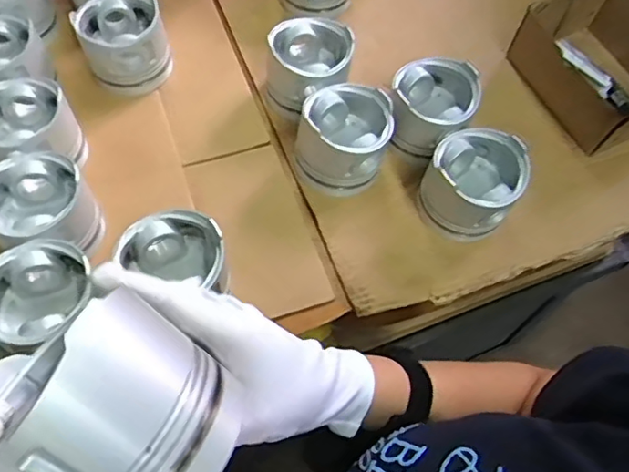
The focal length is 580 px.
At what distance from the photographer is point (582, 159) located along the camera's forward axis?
76.5 cm

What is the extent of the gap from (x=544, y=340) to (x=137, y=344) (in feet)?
5.893

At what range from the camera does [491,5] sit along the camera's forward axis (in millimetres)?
848

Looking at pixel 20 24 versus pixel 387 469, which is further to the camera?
pixel 20 24

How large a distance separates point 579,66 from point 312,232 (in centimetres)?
40.9

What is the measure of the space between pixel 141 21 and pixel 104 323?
58.4 centimetres

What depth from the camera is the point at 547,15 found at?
2.554 ft

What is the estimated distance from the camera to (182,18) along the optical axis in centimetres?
79.2

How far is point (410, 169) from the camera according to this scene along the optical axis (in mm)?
713

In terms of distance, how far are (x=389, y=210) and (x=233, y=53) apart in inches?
12.09

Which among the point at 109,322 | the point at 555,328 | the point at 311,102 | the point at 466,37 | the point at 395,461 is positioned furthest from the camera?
the point at 555,328

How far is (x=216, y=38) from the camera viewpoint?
783mm

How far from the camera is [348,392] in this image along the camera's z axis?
353 millimetres

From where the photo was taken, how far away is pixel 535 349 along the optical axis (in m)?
1.867

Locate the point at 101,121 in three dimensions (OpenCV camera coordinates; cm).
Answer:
(-26.9, -14.5, 72.8)

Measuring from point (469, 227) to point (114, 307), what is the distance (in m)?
0.453

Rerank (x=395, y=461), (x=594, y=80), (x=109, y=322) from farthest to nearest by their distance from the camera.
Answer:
(x=594, y=80), (x=395, y=461), (x=109, y=322)

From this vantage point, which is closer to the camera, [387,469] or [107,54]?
[387,469]

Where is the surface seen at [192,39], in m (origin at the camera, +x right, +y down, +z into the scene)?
(-0.165, -0.266, 0.780)

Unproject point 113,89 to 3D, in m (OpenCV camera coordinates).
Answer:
(-0.260, -0.190, 0.745)

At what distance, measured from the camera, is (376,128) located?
0.667 meters

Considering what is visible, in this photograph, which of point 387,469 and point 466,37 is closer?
point 387,469

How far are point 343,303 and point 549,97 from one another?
393 millimetres
